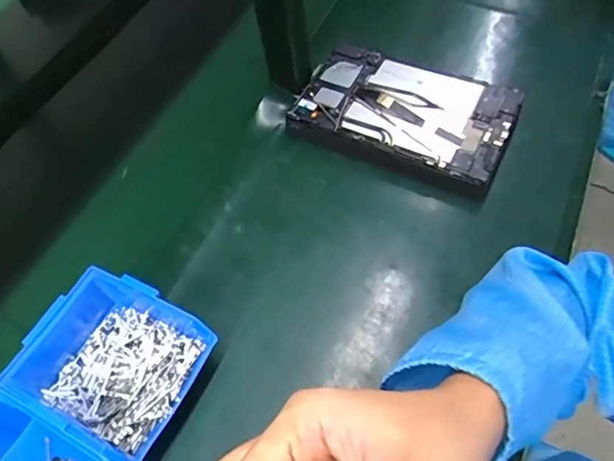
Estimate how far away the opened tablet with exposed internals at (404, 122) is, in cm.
59.6
